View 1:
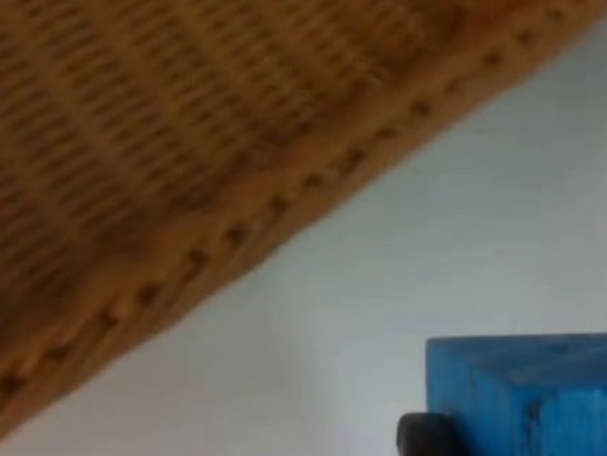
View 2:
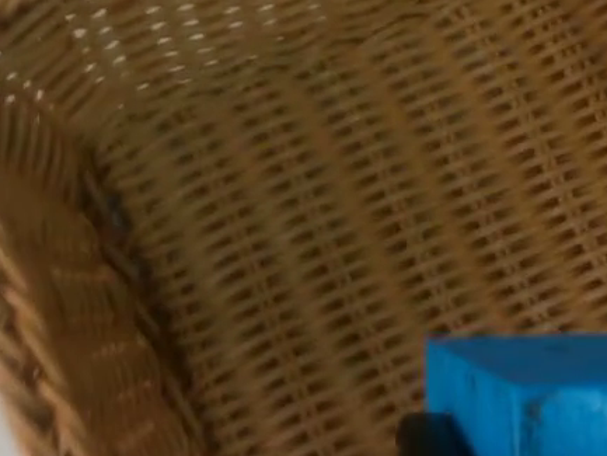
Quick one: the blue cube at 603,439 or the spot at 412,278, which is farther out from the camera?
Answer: spot at 412,278
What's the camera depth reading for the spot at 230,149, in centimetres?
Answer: 25.8
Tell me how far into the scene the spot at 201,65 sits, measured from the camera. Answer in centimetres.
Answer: 25.6
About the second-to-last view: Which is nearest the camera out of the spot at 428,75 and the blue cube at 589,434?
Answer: blue cube at 589,434
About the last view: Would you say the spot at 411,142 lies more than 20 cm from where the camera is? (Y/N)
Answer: Y
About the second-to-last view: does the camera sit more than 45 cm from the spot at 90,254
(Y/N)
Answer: N
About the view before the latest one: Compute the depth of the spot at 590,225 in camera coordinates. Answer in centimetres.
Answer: 28.9
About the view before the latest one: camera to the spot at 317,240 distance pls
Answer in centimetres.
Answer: 27.6
